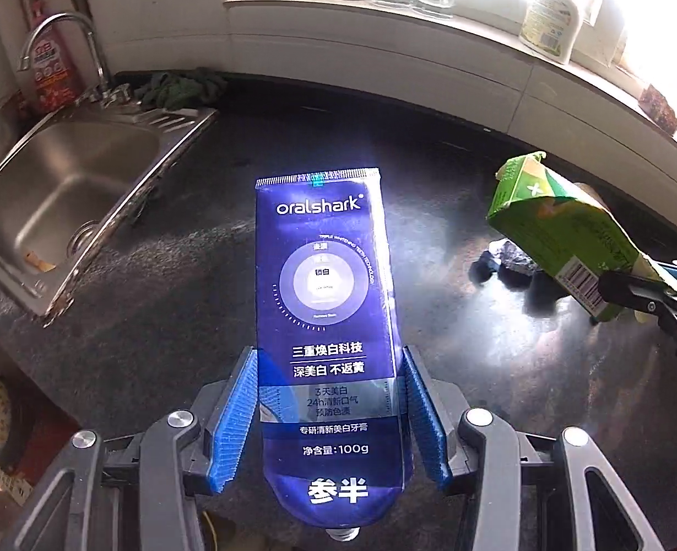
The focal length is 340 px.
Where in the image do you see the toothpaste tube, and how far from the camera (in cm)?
[325, 330], 11.5 cm

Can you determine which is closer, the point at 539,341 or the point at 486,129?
the point at 539,341

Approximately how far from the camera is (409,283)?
328 millimetres

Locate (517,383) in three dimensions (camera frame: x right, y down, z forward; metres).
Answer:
(0.170, 0.102, 0.277)

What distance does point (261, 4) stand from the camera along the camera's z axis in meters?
0.366

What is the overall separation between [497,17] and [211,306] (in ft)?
1.790

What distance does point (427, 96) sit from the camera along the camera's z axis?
427 mm

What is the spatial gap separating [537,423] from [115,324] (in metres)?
0.418

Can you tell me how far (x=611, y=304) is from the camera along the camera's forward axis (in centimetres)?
15.3

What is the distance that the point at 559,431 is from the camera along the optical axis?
0.819 feet

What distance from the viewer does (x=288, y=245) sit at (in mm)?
126

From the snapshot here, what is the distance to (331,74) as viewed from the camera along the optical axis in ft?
1.455

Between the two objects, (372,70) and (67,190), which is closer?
(372,70)

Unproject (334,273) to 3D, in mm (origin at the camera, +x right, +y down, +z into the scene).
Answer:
(-1, -1, 121)

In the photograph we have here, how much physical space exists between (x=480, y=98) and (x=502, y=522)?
0.492 meters

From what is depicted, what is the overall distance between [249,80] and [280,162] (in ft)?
0.645

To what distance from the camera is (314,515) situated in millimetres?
90

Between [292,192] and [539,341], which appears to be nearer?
[292,192]
